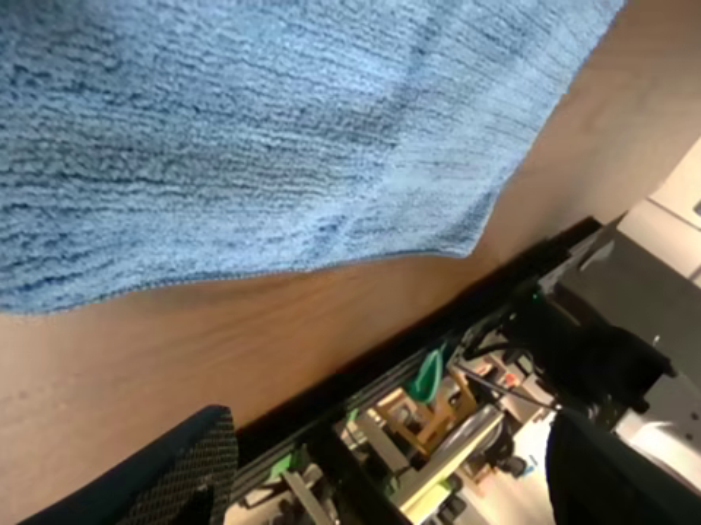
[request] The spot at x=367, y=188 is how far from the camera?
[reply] Approximately 20.7 centimeters.
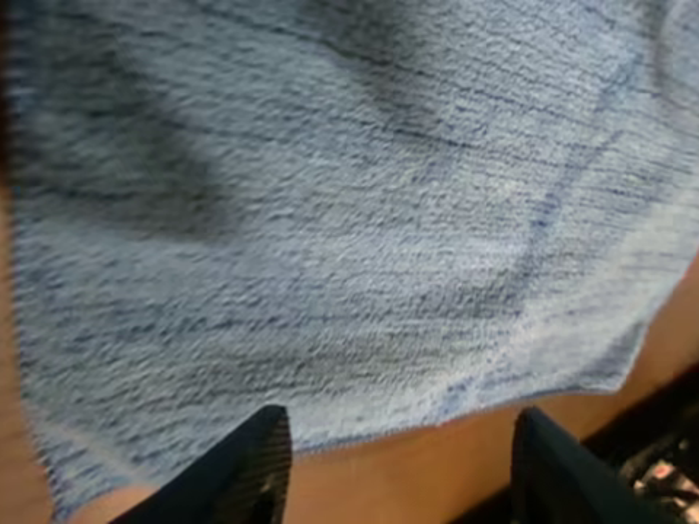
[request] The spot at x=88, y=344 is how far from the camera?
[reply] Approximately 11.8 centimeters.
